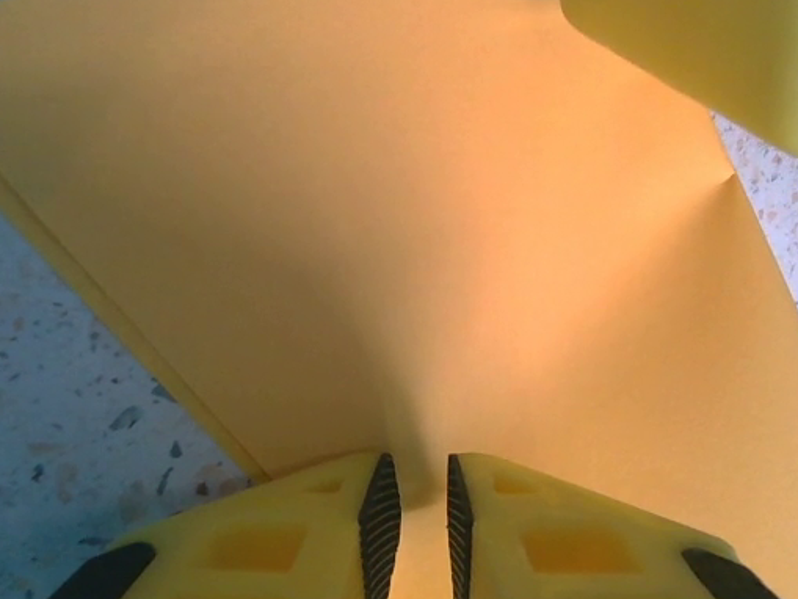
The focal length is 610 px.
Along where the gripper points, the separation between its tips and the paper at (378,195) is 8 millimetres.
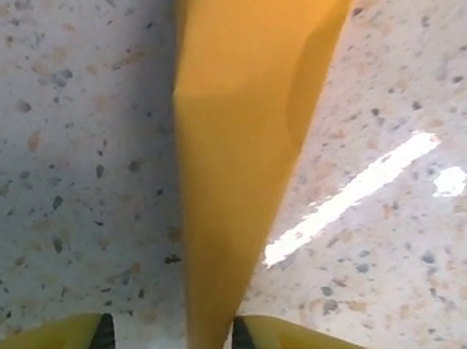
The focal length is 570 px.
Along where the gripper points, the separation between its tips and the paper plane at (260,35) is 30 millimetres.
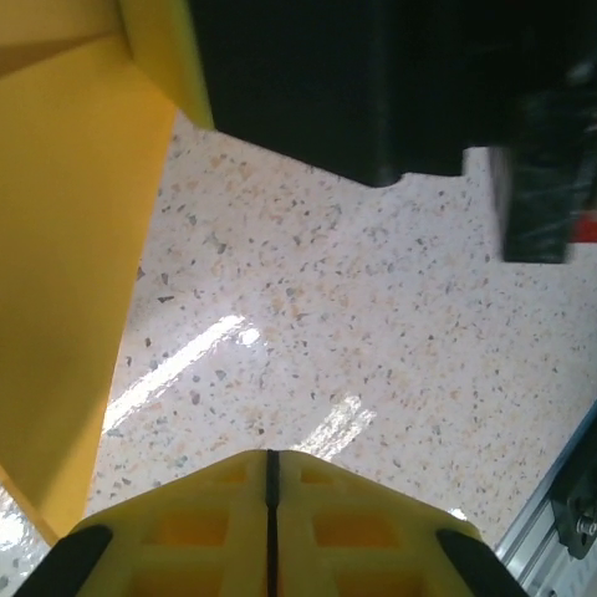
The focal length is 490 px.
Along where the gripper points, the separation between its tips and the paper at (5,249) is 28 millimetres.
